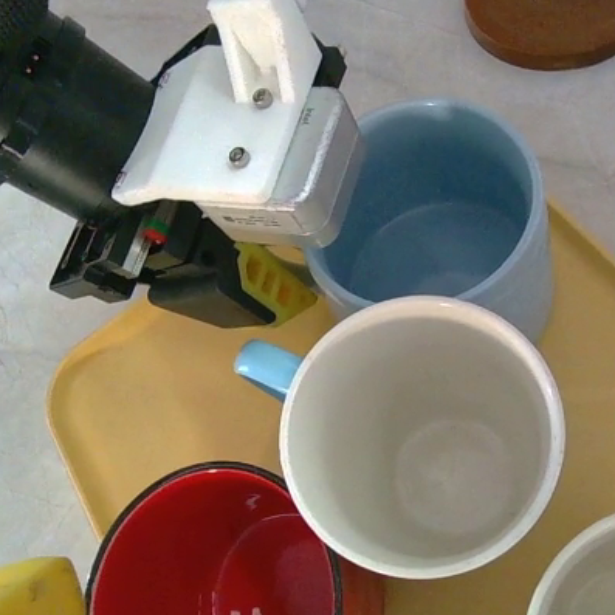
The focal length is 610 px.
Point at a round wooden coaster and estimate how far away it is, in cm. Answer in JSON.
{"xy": [538, 27], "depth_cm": 33.1}
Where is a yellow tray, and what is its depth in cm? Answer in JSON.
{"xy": [149, 401], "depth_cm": 31.6}
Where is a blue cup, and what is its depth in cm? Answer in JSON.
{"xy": [448, 202], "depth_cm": 29.3}
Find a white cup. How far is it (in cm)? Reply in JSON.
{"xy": [420, 437], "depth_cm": 27.1}
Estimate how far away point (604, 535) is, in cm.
15.9
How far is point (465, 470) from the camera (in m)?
0.26
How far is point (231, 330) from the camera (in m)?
0.32
